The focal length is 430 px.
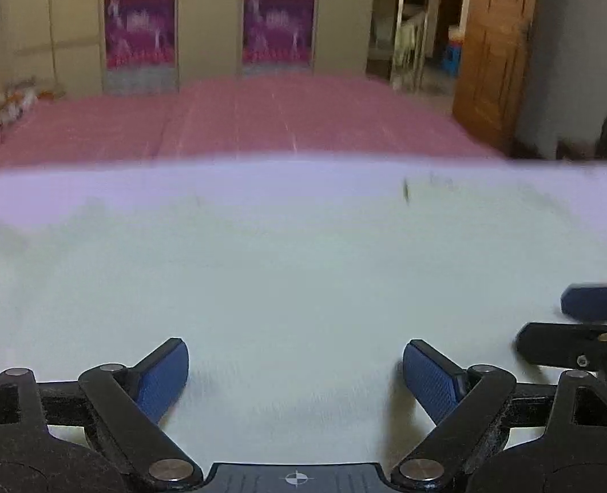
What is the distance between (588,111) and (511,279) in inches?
107.92

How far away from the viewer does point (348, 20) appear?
2253 millimetres

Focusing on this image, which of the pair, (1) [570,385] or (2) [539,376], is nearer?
(1) [570,385]

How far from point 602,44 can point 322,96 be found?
1.966 meters

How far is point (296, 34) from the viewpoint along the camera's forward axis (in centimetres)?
222.7

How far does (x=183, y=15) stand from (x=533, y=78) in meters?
2.389

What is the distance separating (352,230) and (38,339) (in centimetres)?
19.2

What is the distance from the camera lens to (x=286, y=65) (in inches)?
90.82

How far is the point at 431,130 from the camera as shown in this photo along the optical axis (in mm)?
1316

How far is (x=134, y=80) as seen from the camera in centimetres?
212.1

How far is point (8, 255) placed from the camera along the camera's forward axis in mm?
217

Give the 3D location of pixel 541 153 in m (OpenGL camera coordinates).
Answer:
(1.697, 0.663, -2.686)

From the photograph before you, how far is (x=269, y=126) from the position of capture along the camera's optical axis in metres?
1.235

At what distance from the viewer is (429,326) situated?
0.206m

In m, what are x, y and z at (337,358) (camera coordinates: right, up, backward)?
(0.015, -0.050, -0.186)

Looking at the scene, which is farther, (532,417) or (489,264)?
(489,264)

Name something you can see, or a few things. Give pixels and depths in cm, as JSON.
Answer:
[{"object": "wooden door", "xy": [498, 38], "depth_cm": 267.9}, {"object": "pale green knitted garment", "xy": [297, 272], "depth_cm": 23.3}, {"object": "pink bed", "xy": [240, 118], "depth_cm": 130.0}]

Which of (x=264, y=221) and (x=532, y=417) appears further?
(x=264, y=221)
